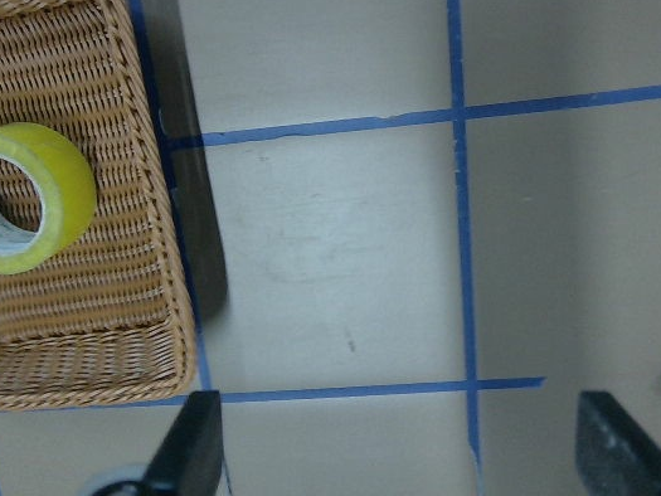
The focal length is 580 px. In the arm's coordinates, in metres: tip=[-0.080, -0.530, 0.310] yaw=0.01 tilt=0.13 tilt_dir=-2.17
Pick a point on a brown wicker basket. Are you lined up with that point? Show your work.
Brown wicker basket: pixel (87, 329)
Where the gripper would land: (397, 180)
Error right in the image ≈ -0.272 m
Error up in the image ≈ -0.131 m
Image right, in the arm's axes = (cos(yaw), sin(yaw)) = (cos(0.01), sin(0.01)) = (1.000, 0.010)
Image up, in the arm's axes = (-sin(yaw), cos(yaw)) = (-0.010, 1.000)
Move = error right · image right + error up · image up = -0.272 · (1.000, 0.010) + (-0.131) · (-0.010, 1.000) = (-0.271, -0.134) m
Goal = tip + move = (-0.080, -0.530) + (-0.271, -0.134) = (-0.351, -0.664) m
Length of the move = √((-0.271)² + (-0.134)²) = 0.302 m
Lined up (within 0.02 m)? 0.302 ≥ 0.02, so no
